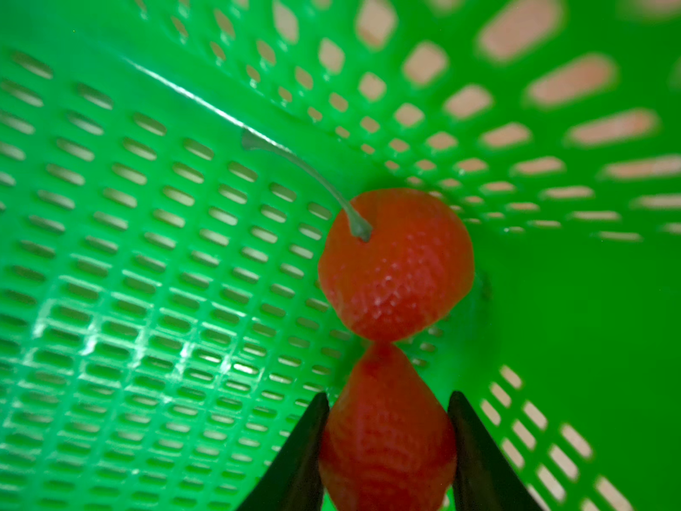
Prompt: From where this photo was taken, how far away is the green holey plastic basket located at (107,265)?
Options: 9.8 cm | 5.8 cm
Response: 9.8 cm

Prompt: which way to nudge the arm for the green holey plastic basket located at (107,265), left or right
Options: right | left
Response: left

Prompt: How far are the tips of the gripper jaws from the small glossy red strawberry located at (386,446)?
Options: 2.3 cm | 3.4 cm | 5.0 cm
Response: 2.3 cm

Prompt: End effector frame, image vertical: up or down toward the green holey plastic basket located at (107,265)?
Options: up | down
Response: up

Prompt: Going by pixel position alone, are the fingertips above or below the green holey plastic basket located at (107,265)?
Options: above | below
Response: below

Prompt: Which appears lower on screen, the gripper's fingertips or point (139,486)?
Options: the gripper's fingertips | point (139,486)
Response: point (139,486)

